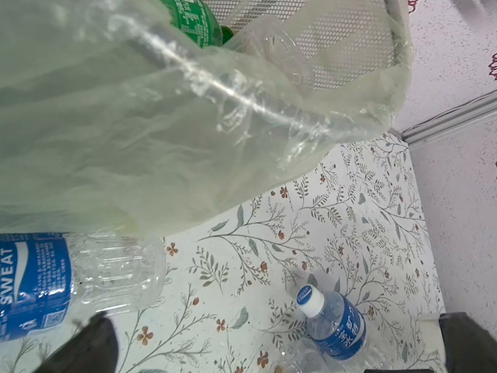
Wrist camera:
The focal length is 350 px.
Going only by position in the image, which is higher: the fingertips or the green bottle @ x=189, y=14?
The green bottle @ x=189, y=14.
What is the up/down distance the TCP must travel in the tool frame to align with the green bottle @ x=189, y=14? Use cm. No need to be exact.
5 cm up.
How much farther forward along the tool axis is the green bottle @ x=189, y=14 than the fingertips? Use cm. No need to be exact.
18 cm.
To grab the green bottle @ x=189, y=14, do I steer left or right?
Left.
